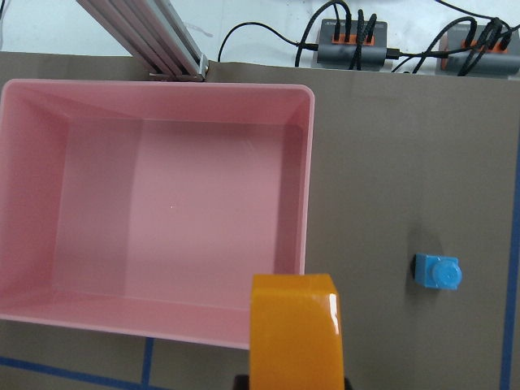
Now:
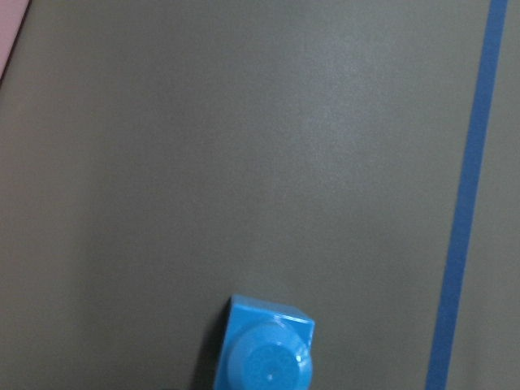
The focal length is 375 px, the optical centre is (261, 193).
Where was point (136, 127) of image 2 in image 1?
[360, 189]
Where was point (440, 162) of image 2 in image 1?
[504, 182]
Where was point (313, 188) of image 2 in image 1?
[443, 204]
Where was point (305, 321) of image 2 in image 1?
[453, 258]
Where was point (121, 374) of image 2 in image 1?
[376, 289]
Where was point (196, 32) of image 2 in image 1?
[377, 140]
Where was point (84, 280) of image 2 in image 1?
[354, 254]
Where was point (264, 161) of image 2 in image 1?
[419, 195]
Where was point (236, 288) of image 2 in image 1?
[417, 251]
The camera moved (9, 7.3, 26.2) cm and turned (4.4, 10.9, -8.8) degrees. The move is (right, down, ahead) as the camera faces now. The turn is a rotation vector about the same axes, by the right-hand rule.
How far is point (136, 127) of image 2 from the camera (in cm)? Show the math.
Match in image 1: (360, 189)
Lens distortion: small
Corrected for the turn = (360, 189) rotated by (-4.4, -10.9, 8.8) degrees = (284, 227)
Disparity in x = 284 − 136 = 148 px
Pixels from centre = 284 − 261 = 23 px
Depth = (focal length × move right − pixels from centre × move ahead) ÷ disparity = (375 × 9 − 23 × 26.2) ÷ 148 = (3375 − 602.6) ÷ 148 = 2772.4 ÷ 148 = 18.7 cm
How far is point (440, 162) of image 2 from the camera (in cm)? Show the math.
Match in image 1: (504, 182)
Lens distortion: small
Corrected for the turn = (504, 182) rotated by (-4.4, -10.9, 8.8) degrees = (411, 239)
Disparity in y = 239 − 162 = 77 px
Pixels from centre = 239 − 193 = 46 px
Depth = (focal length × move down − pixels from centre × move ahead) ÷ disparity = (375 × 7.3 − 46 × 26.2) ÷ 77 = (2737.5 − 1205.2) ÷ 77 = 1532.3 ÷ 77 = 19.9 cm
